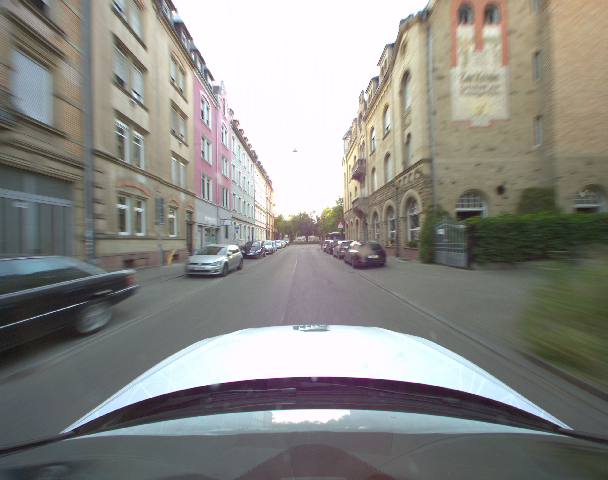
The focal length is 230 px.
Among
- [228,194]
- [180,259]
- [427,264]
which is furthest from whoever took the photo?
[228,194]

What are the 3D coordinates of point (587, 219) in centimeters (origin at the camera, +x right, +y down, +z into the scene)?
(1092, -75, 889)

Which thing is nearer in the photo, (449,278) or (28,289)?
(28,289)

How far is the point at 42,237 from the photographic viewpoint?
7.56 meters

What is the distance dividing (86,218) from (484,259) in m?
15.6

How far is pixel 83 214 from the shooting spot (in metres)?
8.74

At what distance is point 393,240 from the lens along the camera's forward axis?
1692 centimetres

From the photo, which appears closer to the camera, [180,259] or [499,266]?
[499,266]

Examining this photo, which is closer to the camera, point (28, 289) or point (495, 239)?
point (28, 289)

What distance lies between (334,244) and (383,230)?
265 inches

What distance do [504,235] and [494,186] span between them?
15.8ft

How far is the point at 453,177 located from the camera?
12.1 meters

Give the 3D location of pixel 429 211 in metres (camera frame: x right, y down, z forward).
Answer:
(6.33, -1.38, 11.92)

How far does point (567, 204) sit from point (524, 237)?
19.8ft

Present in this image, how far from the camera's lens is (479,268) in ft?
29.3

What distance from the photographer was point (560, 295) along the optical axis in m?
3.71

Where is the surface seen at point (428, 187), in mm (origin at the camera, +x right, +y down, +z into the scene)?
(6337, -2678, 12018)

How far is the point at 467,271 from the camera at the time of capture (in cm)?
872

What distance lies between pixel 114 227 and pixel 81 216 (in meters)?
1.36

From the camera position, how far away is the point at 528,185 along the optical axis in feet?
39.9

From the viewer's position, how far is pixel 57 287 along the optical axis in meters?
3.39

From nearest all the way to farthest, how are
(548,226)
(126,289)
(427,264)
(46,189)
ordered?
(126,289)
(46,189)
(548,226)
(427,264)

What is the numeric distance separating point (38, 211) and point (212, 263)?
5.66 meters
